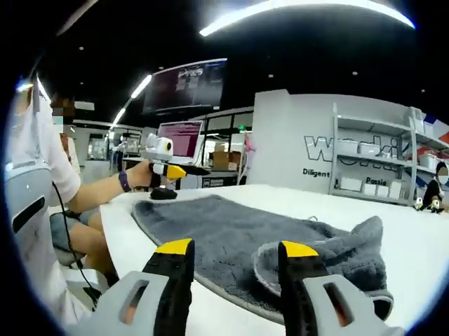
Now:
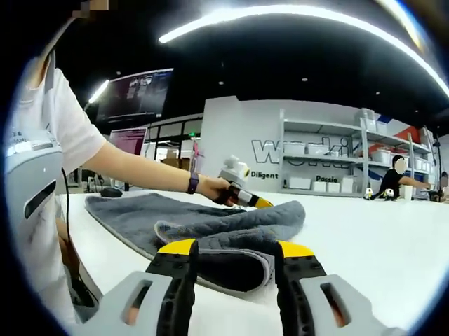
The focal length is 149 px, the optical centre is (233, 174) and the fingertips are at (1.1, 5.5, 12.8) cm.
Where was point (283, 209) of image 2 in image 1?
[372, 230]
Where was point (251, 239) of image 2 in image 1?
[365, 272]
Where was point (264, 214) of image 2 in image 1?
[361, 238]
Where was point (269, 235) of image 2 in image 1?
[380, 267]
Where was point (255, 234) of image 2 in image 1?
[368, 267]
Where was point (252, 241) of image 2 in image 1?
[366, 274]
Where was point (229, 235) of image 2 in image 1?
[343, 269]
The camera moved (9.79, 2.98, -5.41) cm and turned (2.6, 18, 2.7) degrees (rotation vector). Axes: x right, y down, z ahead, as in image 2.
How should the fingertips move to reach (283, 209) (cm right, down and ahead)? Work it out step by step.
In image 1: (372, 230)
Lens distortion: too large to triangulate
Depth by eye ≈ 30.9 cm
Right of the camera ≈ 10.8 cm
Down from the camera ≈ 7.7 cm
From the fingertips = (right, down, depth) - fingertips = (10.8, 7.7, 30.9) - (1.1, 5.5, 12.8) = (9.7, 2.2, 18.1) cm
Between the fingers? no
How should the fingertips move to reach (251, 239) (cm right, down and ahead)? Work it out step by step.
In image 1: (365, 272)
Lens distortion: too large to triangulate
Depth by eye ≈ 18.3 cm
Right of the camera ≈ 2.3 cm
Down from the camera ≈ 8.5 cm
From the fingertips = (right, down, depth) - fingertips = (2.3, 8.5, 18.3) - (1.1, 5.5, 12.8) = (1.2, 3.0, 5.5) cm
Between the fingers? no
